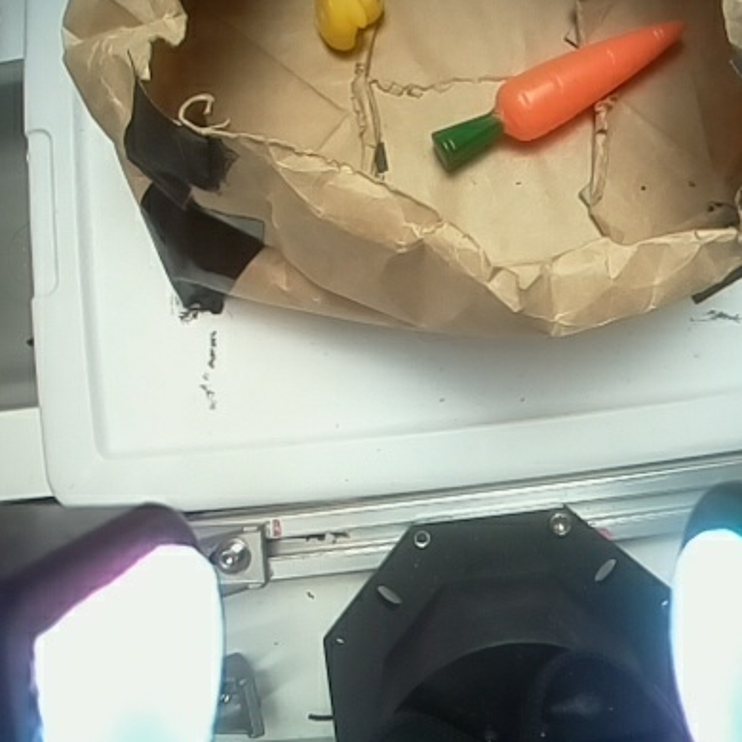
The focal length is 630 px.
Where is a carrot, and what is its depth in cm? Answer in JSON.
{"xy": [579, 86], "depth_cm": 27.5}
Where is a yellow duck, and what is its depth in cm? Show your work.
Pixel: (349, 8)
Endpoints: (316, 11), (383, 11)
Apparent size = 383 - 316 = 67 px
Actual size ≈ 3.0 cm
Distance from the camera = focal length · actual size / apparent size = 630 · 3.0 / 67 = 28.2 cm
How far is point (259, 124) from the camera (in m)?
0.294
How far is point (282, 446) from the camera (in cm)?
28.3
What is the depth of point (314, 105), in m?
0.294
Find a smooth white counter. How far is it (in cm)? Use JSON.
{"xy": [417, 396], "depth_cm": 28.3}
